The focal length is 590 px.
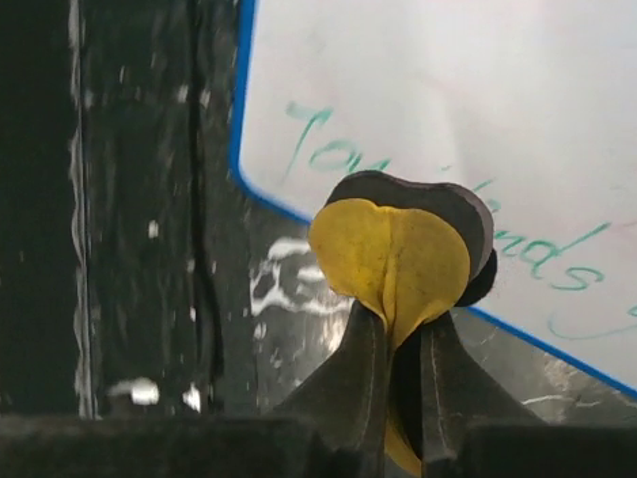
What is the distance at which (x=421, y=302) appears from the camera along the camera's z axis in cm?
11.2

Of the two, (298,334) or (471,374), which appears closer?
(471,374)

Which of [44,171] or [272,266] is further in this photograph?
[44,171]

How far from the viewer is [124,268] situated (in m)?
0.354

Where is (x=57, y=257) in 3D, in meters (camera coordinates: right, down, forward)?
(-0.145, 0.010, 0.360)

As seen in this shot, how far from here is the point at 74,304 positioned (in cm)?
35.7

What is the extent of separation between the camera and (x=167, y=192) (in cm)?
34.9

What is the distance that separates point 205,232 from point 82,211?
0.072 meters

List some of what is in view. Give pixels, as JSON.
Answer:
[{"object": "green writing", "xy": [546, 255]}]

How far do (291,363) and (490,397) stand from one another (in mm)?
252

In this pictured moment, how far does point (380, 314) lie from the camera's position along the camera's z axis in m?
0.116

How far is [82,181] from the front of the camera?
1.175ft

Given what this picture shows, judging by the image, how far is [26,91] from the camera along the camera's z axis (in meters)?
0.366

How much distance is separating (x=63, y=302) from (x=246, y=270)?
0.107 metres

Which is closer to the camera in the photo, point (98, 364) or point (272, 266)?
point (272, 266)

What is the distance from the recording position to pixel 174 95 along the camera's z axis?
1.142 feet

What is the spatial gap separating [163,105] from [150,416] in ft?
0.575

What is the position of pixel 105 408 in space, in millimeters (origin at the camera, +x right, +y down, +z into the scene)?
(-118, 95, 355)
